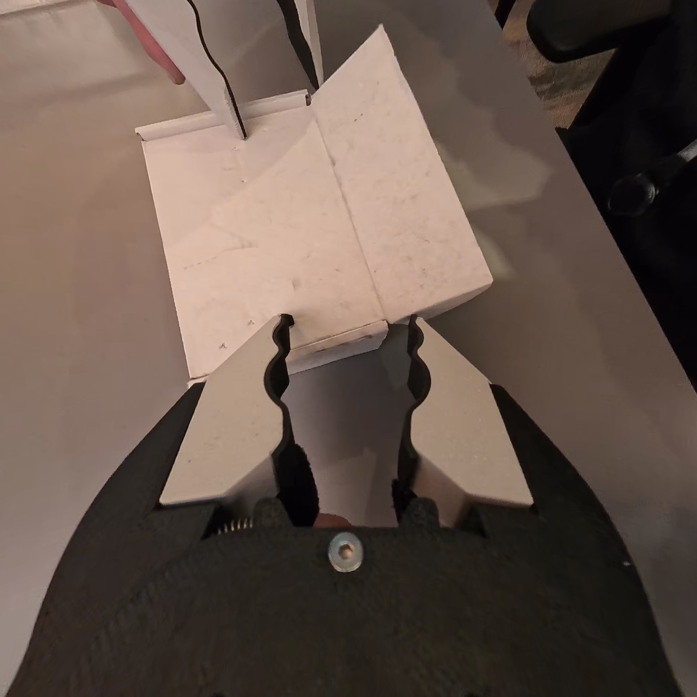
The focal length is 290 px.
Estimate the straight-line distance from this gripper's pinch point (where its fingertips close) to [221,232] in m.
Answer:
0.085

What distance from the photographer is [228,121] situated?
0.162 meters

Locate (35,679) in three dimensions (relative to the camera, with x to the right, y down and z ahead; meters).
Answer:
(-0.043, 0.045, 0.040)

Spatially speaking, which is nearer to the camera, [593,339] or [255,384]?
[255,384]

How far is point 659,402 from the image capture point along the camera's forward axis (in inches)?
7.65

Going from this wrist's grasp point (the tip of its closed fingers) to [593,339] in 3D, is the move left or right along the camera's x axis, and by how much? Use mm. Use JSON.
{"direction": "right", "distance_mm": 170}

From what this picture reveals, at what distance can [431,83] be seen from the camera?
0.244 m

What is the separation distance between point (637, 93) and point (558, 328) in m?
0.197

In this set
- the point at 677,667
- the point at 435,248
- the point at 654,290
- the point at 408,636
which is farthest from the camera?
the point at 654,290

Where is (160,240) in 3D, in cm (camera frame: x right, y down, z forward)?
(-13.8, -7.9, 21.5)

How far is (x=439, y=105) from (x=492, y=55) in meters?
0.072

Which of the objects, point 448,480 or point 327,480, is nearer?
point 448,480

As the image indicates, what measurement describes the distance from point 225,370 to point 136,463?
0.118 feet

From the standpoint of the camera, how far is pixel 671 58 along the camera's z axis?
19.7 centimetres

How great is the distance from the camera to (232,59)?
9.75 inches

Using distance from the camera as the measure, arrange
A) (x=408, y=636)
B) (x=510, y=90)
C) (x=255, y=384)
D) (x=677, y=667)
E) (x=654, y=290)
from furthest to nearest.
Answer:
(x=510, y=90) → (x=654, y=290) → (x=677, y=667) → (x=255, y=384) → (x=408, y=636)

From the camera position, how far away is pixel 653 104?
0.686ft

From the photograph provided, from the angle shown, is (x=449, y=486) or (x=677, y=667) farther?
(x=677, y=667)

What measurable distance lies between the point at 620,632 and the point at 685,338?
28.6cm

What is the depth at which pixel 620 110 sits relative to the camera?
243mm

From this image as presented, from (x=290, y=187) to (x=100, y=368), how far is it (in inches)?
6.77

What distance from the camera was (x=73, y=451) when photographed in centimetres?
18.6

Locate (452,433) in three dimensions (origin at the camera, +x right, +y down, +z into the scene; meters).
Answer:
(0.027, 0.022, 0.075)

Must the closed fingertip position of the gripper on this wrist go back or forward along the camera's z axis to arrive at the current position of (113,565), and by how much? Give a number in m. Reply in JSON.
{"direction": "back", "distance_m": 0.101}

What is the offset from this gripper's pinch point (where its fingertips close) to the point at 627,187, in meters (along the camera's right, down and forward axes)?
(0.210, -0.106, 0.068)

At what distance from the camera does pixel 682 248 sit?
0.205m

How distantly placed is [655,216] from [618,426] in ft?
0.511
